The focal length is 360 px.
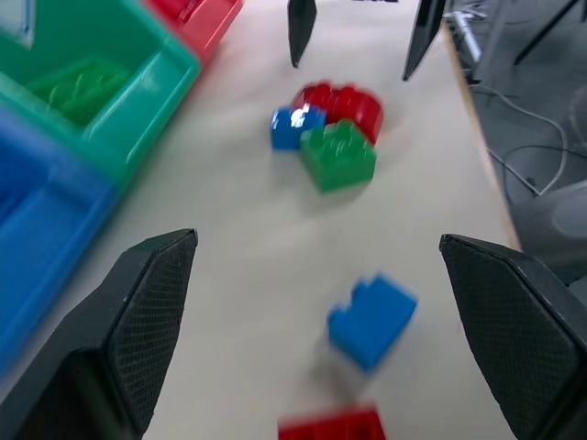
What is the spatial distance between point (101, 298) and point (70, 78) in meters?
0.19

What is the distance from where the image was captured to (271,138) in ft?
0.72

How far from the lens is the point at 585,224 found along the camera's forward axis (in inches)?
13.37

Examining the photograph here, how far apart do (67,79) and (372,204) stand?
0.18 meters

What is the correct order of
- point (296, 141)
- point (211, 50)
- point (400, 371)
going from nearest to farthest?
point (400, 371), point (296, 141), point (211, 50)

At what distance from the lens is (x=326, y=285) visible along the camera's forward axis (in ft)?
0.52

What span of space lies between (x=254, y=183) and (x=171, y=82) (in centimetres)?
8.1

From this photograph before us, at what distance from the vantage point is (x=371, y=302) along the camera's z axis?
139 mm

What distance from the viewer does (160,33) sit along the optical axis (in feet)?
0.74

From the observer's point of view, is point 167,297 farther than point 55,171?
No

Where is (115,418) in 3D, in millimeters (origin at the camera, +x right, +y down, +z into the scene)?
(-31, 34, 62)

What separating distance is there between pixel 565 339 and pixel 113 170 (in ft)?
0.56

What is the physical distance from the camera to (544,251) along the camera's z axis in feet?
1.20

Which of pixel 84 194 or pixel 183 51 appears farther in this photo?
pixel 183 51

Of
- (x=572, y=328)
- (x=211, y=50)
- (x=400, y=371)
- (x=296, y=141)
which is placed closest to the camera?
(x=572, y=328)

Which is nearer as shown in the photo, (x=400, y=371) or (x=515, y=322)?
(x=515, y=322)

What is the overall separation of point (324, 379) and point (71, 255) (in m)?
0.11

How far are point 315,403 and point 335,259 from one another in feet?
0.21

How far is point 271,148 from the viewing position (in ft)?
0.74

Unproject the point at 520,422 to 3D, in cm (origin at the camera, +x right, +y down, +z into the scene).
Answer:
(4.3, 3.8, 6.8)

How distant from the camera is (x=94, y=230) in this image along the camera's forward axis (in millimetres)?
154

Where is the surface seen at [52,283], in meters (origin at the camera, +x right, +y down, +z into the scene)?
(-0.089, 0.023, 0.133)

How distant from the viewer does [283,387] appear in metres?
0.13
